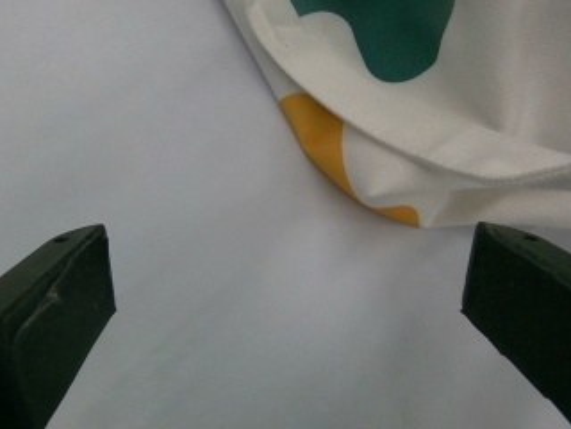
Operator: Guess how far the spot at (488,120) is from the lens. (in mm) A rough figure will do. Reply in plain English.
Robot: It's 141 mm away.
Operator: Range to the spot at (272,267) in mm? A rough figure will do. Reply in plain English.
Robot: 183 mm.
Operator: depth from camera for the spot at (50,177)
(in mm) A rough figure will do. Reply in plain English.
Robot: It's roughly 177 mm from the lens.
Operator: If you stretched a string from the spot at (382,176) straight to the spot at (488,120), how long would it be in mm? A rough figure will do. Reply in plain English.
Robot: Best guess: 40 mm.
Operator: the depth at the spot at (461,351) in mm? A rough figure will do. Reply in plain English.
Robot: It's 187 mm away.
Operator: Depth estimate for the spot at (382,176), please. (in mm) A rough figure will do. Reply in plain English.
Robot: Somewhere near 155 mm.
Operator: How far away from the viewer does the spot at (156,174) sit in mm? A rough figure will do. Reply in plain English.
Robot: Roughly 188 mm from the viewpoint.
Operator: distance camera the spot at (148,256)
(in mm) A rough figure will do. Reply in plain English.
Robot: Estimated at 173 mm.
